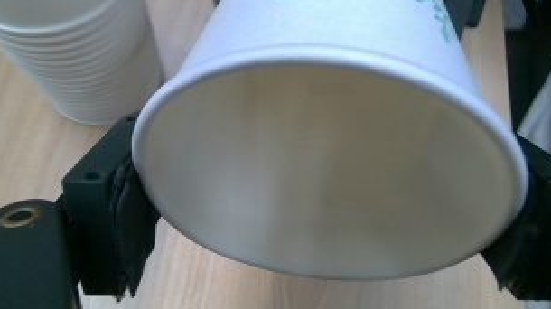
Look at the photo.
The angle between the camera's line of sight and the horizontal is 70 deg.
